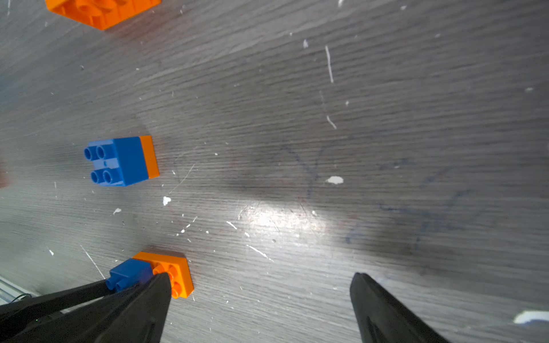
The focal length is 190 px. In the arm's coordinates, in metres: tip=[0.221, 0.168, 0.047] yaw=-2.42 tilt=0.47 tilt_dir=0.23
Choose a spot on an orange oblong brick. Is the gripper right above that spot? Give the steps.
Orange oblong brick: at (164, 263)
Where the gripper would land: (289, 241)
Gap right in the image ≈ -0.109 m
Gap up in the image ≈ -0.042 m
Image right, in the arm's axes = (cos(yaw), sin(yaw)) = (cos(-2.42), sin(-2.42)) = (-0.751, -0.661)
Image up, in the arm's axes = (-sin(yaw), cos(yaw)) = (0.661, -0.751)
Move = gap right × image right + gap up × image up = -0.109 × (-0.751, -0.661) + (-0.042) × (0.661, -0.751) = (0.054, 0.104) m
New position = tip + move = (0.221, 0.168) + (0.054, 0.104) = (0.275, 0.272) m
Length of the move = √(0.054² + 0.104²) = 0.117 m
Lined up (within 0.02 m)? 0.117 ≥ 0.02, so no
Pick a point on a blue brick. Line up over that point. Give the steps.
Blue brick: at (132, 273)
Where the gripper would land: (289, 241)
Gap right in the image ≈ -0.127 m
Gap up in the image ≈ -0.046 m
Image right, in the arm's axes = (cos(yaw), sin(yaw)) = (cos(-2.42), sin(-2.42)) = (-0.751, -0.661)
Image up, in the arm's axes = (-sin(yaw), cos(yaw)) = (0.661, -0.751)
Move = gap right × image right + gap up × image up = -0.127 × (-0.751, -0.661) + (-0.046) × (0.661, -0.751) = (0.065, 0.118) m
New position = tip + move = (0.221, 0.168) + (0.065, 0.118) = (0.286, 0.286) m
Length of the move = √(0.065² + 0.118²) = 0.135 m
Lined up before the move (within 0.02 m)? 0.135 ≥ 0.02, so no
